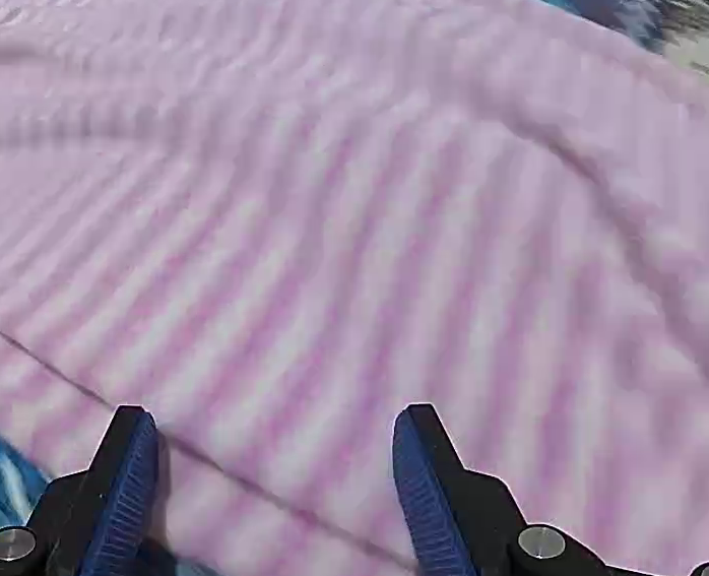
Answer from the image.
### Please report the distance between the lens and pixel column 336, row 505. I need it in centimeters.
Close to 11.2cm.

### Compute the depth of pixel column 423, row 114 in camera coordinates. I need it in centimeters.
It's about 17.8cm away.

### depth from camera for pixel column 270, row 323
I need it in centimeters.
13.8cm from the camera.

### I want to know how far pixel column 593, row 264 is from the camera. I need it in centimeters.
14.6cm from the camera.

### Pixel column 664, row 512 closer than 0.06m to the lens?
No.

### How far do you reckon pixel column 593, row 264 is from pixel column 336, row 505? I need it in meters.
Best guess: 0.083m.

